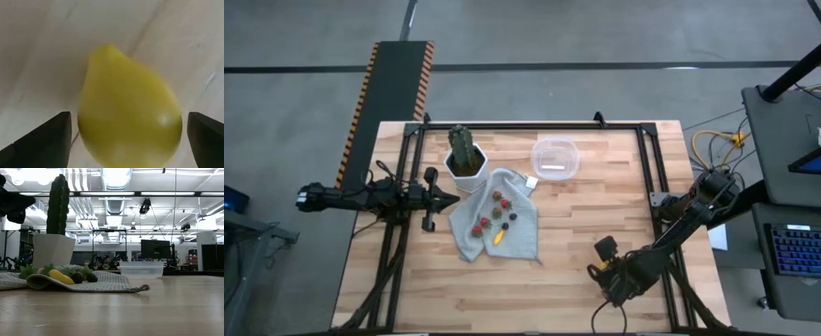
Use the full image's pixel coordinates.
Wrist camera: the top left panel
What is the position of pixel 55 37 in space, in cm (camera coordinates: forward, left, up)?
(11.5, 2.7, 2.2)

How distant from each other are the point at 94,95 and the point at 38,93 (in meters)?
0.035

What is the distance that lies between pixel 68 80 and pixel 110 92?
3.2cm

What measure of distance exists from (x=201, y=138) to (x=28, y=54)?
84 mm

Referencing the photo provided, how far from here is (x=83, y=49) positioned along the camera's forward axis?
0.393ft

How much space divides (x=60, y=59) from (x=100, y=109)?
0.036 metres

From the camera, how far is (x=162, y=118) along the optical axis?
9.8 centimetres

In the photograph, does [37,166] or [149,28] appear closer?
[37,166]

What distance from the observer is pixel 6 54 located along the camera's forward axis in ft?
0.370

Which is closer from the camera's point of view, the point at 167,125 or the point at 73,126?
the point at 167,125

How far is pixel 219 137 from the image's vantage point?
3.17 inches

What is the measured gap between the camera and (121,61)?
0.107 m

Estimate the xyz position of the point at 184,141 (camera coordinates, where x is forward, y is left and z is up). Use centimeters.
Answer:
(15.0, -4.5, -3.5)

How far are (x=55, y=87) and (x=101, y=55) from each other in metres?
0.030

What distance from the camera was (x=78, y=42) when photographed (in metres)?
0.118

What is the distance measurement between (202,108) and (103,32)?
75 millimetres

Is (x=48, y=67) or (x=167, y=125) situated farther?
(x=48, y=67)

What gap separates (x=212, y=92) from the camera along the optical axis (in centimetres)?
14.4

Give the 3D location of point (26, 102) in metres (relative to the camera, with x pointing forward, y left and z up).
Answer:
(0.122, 0.043, -0.009)

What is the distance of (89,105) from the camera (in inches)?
4.04

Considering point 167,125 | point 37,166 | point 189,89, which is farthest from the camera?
point 189,89

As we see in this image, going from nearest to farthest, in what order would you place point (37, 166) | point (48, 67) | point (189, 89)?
point (37, 166) → point (48, 67) → point (189, 89)

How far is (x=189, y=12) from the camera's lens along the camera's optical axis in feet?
0.411
